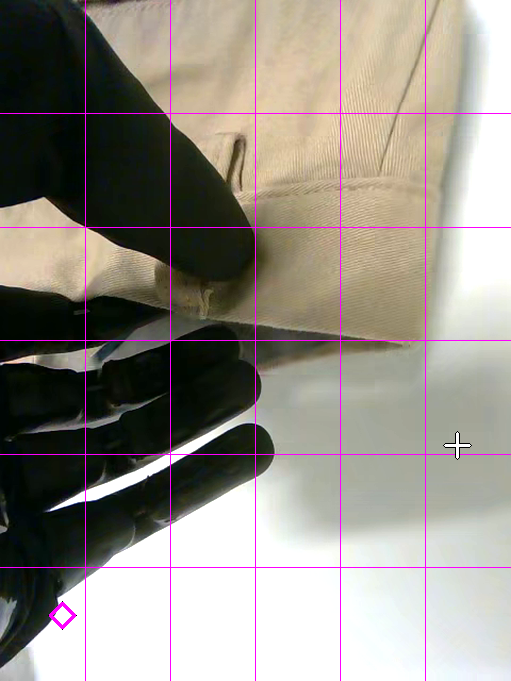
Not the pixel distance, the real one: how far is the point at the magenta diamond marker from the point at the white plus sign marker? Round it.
Around 42 cm, point to point.
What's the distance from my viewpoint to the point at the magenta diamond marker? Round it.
41 cm from the camera.
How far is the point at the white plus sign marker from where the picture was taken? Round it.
That's 19 cm.
